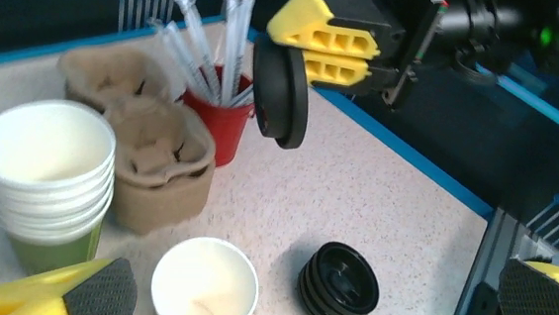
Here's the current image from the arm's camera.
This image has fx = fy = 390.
Prompt: how far ahead of the gripper tips is the cup near (206,287) along its axis
I need it in cm.
Response: Looks like 20.5 cm.

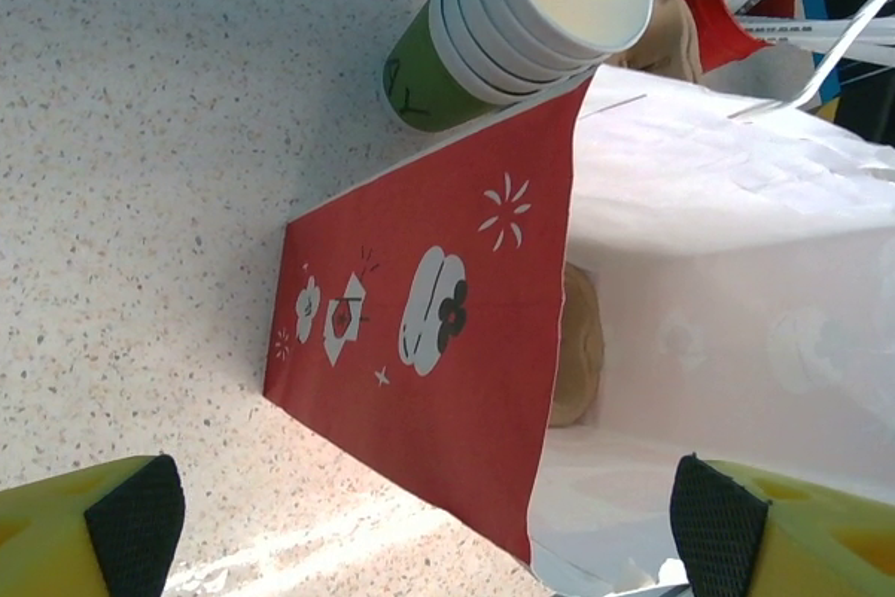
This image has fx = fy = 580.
Prompt: how far ahead of the gripper tips is the bag near (731,238) along its axis
I need it in cm.
Response: Looks like 21.1 cm.

